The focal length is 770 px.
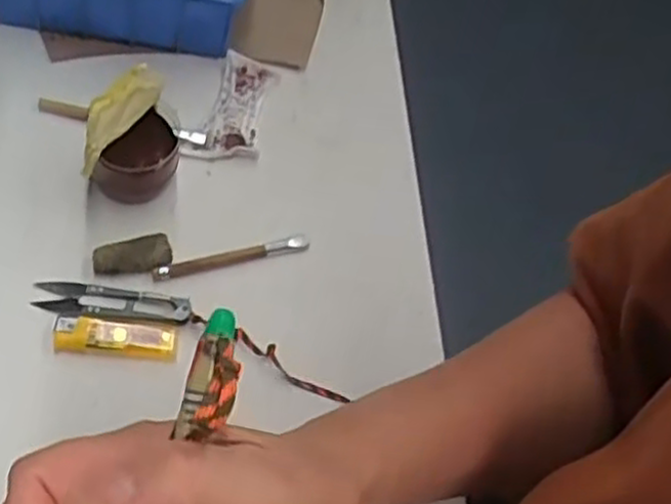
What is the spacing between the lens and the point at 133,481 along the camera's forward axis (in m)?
0.206

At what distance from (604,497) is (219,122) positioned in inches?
15.99

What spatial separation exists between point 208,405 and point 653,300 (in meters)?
0.182

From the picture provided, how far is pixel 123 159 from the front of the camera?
540mm

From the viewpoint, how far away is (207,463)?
21.3 centimetres

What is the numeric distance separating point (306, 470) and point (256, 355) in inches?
10.23

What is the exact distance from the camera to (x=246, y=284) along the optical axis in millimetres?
520

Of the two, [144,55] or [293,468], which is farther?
[144,55]

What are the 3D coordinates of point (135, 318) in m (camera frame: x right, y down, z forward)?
(-0.130, 0.042, 0.487)

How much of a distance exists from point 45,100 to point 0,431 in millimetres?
252

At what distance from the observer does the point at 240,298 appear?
51.0cm

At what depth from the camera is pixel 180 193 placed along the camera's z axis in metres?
0.550

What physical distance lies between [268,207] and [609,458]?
0.342 meters

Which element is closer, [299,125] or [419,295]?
[419,295]

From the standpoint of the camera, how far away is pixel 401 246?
1.902 ft

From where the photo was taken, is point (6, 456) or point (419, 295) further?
point (419, 295)

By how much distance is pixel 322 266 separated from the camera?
0.547m

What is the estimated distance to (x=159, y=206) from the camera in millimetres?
535

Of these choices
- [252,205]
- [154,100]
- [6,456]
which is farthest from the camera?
[252,205]

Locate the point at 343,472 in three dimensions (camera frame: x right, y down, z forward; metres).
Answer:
(0.002, 0.073, 0.255)

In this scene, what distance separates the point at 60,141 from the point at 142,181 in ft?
0.273

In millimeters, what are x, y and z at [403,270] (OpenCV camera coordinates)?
(44, 15, 562)

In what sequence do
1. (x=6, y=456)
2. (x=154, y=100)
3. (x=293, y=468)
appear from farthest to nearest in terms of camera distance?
(x=154, y=100)
(x=6, y=456)
(x=293, y=468)
